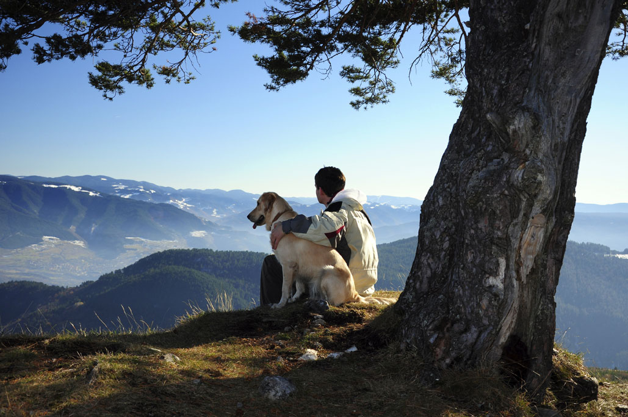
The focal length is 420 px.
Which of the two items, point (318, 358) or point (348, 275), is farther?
point (348, 275)

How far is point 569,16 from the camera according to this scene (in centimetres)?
385

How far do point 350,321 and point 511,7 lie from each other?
163 inches

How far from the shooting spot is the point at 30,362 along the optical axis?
3.89 m

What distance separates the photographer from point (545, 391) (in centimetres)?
388

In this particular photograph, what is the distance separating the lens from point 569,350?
4734 millimetres

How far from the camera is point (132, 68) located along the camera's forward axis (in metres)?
8.75

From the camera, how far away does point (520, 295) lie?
3.81 m

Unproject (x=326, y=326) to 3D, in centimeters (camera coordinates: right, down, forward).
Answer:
(16, 155, 548)

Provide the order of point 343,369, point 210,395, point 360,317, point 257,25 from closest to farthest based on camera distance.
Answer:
point 210,395 < point 343,369 < point 360,317 < point 257,25

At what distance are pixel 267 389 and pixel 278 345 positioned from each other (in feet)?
4.51

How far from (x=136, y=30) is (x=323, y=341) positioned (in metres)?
7.14

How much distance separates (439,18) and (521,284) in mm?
6687

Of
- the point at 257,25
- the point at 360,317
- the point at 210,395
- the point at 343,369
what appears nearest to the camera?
the point at 210,395

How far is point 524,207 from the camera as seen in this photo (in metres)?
3.69

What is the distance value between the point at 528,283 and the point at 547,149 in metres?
1.25

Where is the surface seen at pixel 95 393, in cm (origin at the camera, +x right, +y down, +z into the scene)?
(-166, 141, 317)

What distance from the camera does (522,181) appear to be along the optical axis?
365 cm

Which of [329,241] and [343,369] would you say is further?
[329,241]

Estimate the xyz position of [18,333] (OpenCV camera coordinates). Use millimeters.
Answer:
(-3619, 1525, 5102)

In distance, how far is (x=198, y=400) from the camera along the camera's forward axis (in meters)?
3.31

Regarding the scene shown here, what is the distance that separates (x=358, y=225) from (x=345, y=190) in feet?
2.03
